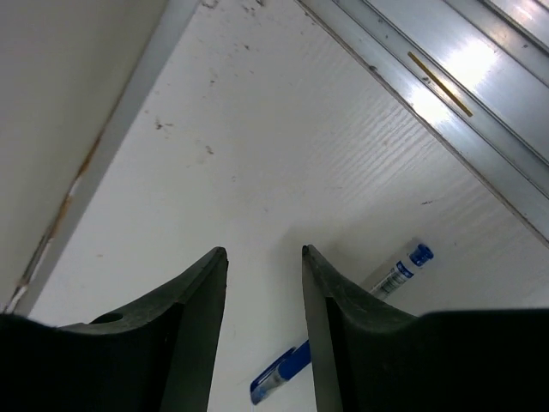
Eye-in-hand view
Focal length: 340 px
- checking depth order, the spot at pixel (328, 193) or the spot at pixel (511, 232) nearer the camera?
- The spot at pixel (511, 232)
- Looking at this photo, what's the depth of the spot at pixel (233, 82)?
- 19.3 centimeters
- Distance of the spot at pixel (328, 193) relative to the spot at pixel (401, 209)?
- 3.7 centimeters
- Where along the depth axis is the spot at pixel (401, 209), counting from the camera?
- 16.1 centimeters
